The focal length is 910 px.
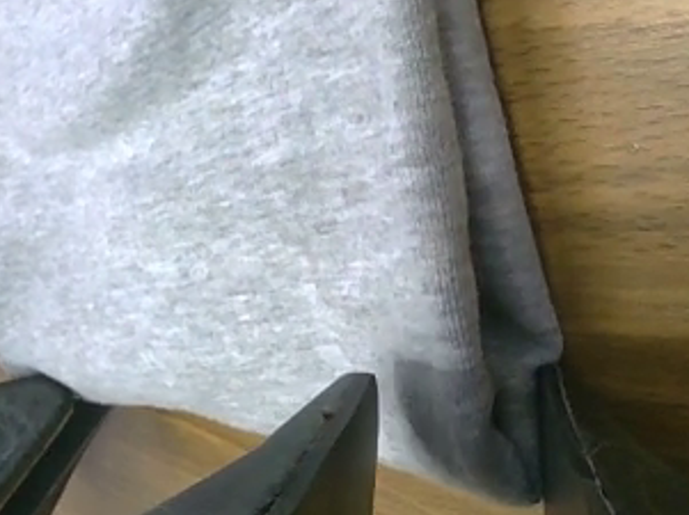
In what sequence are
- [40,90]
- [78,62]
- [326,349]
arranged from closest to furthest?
1. [326,349]
2. [78,62]
3. [40,90]

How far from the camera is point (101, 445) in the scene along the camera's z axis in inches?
12.87

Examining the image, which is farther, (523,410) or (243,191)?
(243,191)

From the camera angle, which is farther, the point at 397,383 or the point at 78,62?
the point at 78,62

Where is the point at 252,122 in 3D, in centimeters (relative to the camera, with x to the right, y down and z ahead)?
(-1.6, -2.4, 16.6)

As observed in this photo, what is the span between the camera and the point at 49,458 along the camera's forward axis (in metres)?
0.29

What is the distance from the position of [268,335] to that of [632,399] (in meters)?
0.07

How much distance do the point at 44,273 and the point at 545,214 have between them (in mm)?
158

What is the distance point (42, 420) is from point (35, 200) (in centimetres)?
6.1

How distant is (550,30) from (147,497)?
231 mm

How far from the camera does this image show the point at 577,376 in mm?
143

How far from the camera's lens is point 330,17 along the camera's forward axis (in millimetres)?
141

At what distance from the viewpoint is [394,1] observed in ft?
0.43

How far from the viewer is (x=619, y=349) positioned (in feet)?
0.44

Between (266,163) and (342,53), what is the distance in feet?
0.10

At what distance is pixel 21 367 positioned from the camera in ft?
0.91

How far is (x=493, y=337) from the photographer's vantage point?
5.57 inches

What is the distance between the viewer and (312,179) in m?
0.16

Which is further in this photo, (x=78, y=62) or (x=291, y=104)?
(x=78, y=62)

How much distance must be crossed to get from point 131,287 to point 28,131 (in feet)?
0.18

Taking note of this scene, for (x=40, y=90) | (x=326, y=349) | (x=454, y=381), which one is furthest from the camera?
(x=40, y=90)

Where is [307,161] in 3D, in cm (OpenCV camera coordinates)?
(-0.6, -1.6, 15.6)

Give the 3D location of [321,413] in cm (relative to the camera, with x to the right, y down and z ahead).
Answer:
(-0.3, 2.1, 12.2)
